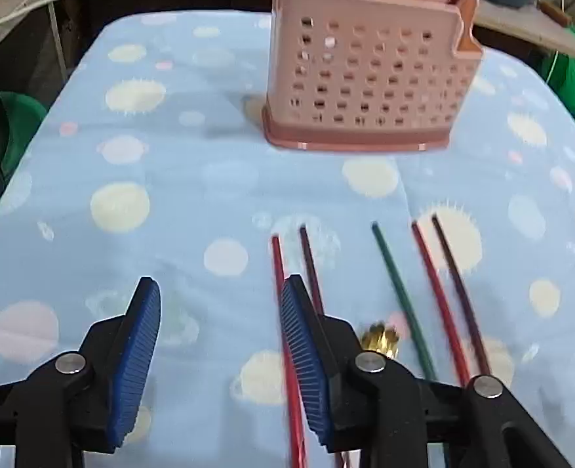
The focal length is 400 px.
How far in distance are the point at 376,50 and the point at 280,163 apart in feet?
0.399

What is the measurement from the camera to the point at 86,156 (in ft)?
1.008

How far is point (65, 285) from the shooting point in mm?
238

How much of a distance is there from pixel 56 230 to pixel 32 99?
47.4 centimetres

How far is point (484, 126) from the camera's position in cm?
41.2

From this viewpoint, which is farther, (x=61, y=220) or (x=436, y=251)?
(x=436, y=251)

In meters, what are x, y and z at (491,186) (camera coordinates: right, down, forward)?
(0.198, -0.039, 0.351)

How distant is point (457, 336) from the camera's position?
0.259 metres

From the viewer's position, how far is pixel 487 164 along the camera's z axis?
0.370 metres

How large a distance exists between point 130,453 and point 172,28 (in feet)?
1.582

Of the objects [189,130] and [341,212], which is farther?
[189,130]

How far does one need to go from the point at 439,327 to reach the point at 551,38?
0.730 meters

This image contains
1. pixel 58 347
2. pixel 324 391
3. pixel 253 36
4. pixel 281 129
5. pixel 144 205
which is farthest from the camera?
pixel 253 36

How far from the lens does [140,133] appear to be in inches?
13.09

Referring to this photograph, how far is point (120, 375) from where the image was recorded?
0.248ft

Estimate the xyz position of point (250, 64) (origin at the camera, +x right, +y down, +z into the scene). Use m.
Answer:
(-0.038, -0.189, 0.423)

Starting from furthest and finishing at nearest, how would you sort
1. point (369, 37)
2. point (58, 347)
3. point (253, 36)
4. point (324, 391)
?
1. point (253, 36)
2. point (369, 37)
3. point (58, 347)
4. point (324, 391)

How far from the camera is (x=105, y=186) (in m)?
0.292

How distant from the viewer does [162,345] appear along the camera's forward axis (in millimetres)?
230

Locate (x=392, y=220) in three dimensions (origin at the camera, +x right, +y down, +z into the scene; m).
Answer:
(0.083, -0.009, 0.312)

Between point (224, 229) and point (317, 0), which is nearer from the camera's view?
point (317, 0)

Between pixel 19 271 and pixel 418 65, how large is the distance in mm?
341

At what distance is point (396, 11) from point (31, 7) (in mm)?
386
